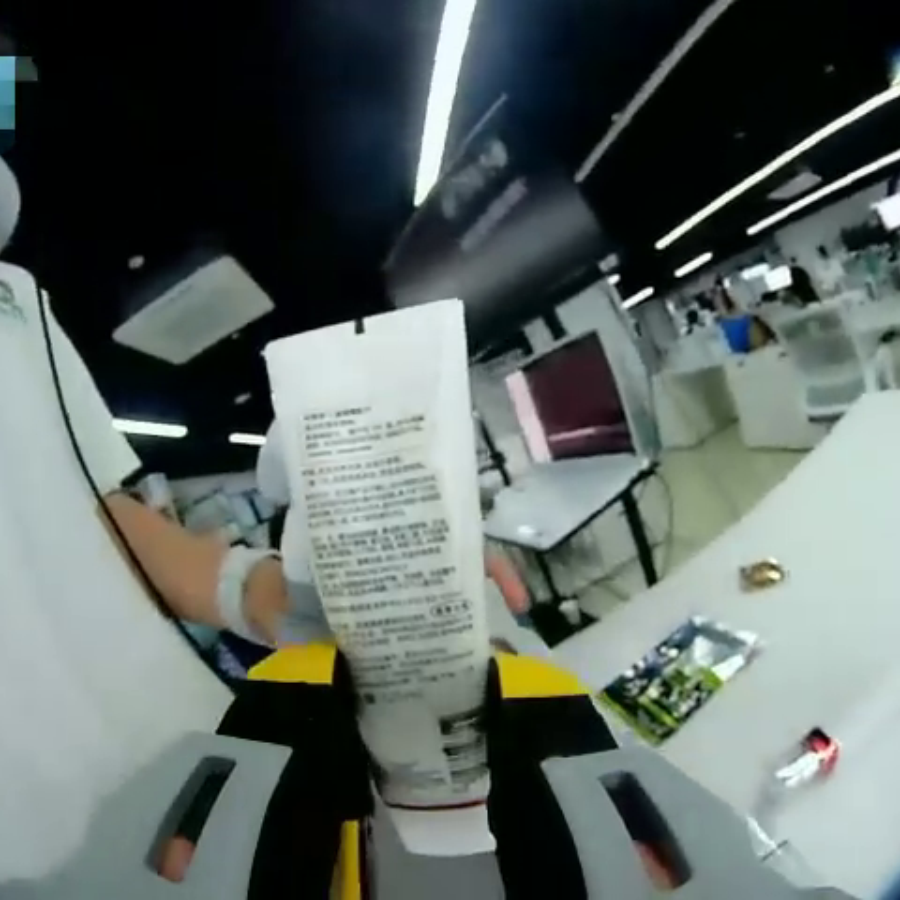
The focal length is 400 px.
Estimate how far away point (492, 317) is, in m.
0.704
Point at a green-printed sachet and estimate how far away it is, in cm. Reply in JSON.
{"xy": [679, 672], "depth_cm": 30.0}
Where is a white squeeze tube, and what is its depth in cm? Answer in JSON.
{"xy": [390, 542], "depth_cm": 8.7}
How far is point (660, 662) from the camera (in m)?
0.331
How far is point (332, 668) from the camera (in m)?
0.086
